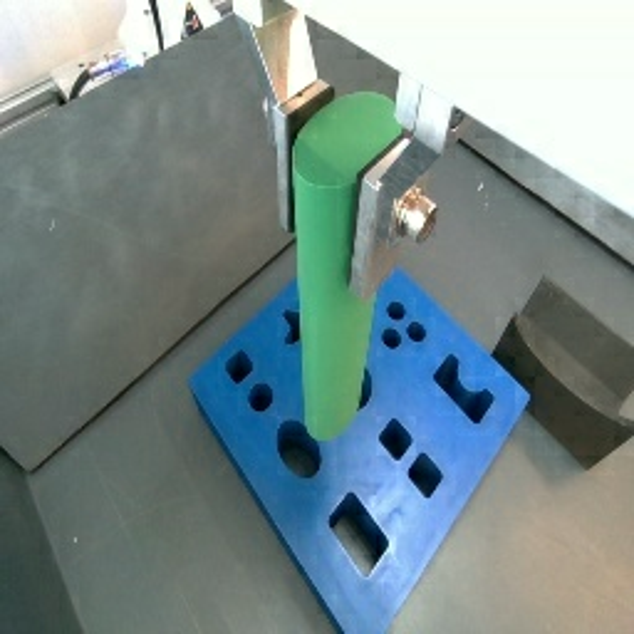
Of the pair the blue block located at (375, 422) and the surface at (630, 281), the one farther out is the surface at (630, 281).
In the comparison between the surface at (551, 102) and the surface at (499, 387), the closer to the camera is the surface at (551, 102).
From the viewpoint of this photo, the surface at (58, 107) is 14.0 inches away.
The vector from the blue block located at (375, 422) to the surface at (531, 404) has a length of 7.0 inches.
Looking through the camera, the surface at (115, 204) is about 15.4 inches away.
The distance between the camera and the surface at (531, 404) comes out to 15.7 inches.
